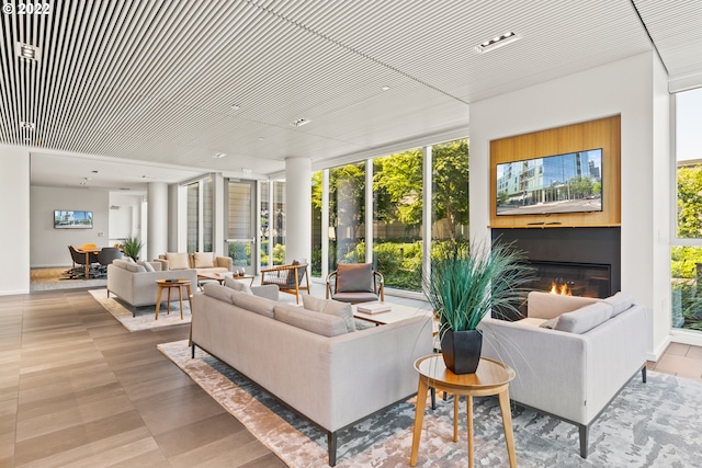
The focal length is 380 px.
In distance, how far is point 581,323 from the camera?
2262mm

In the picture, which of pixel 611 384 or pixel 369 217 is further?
pixel 369 217

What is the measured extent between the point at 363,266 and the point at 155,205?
9733 mm

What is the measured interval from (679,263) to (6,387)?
6692mm

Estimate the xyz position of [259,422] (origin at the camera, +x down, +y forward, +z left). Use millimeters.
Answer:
(1229, 2479, 597)

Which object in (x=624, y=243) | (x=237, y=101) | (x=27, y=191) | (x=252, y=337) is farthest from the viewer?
(x=27, y=191)

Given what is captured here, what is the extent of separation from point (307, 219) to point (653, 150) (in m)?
6.06

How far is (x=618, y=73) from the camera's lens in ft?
12.2

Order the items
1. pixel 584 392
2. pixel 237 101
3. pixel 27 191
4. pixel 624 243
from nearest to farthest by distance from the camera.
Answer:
pixel 584 392 < pixel 624 243 < pixel 237 101 < pixel 27 191

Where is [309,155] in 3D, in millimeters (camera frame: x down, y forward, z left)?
(-1693, 8156, 882)

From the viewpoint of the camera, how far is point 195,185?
11.5 metres

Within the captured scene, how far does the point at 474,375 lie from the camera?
6.42 ft

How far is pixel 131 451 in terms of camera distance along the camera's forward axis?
2.16 meters

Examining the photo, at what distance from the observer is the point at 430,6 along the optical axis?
2826mm

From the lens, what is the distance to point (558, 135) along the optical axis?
13.7ft

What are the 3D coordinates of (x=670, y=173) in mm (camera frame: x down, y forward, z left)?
(-681, 4297, -3611)

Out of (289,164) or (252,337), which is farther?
(289,164)

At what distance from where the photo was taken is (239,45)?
338 centimetres

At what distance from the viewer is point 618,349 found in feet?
8.15

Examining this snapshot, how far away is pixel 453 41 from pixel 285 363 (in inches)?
118

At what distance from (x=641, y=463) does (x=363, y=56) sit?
363cm

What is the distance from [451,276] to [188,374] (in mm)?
2564

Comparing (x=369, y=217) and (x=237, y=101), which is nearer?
(x=237, y=101)
